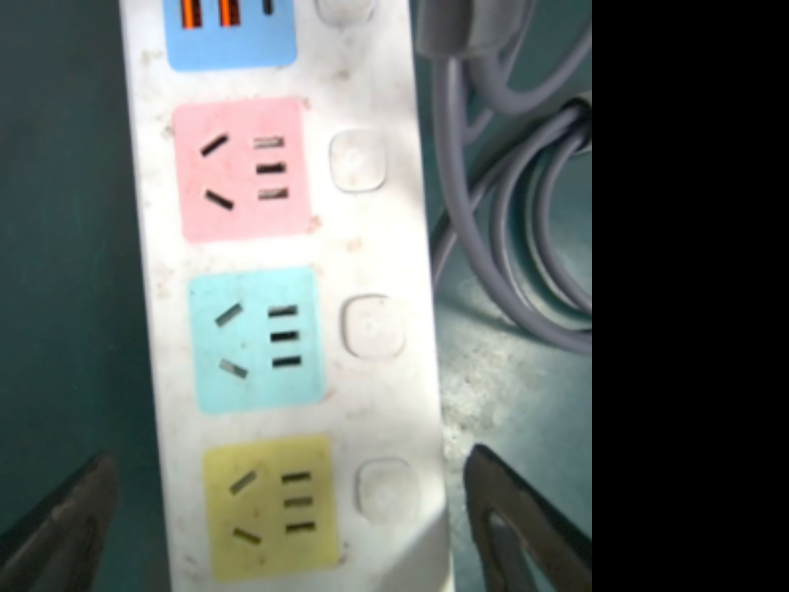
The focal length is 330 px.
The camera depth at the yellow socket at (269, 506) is 8.6cm.
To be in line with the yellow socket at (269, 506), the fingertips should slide 0.2cm to the left.
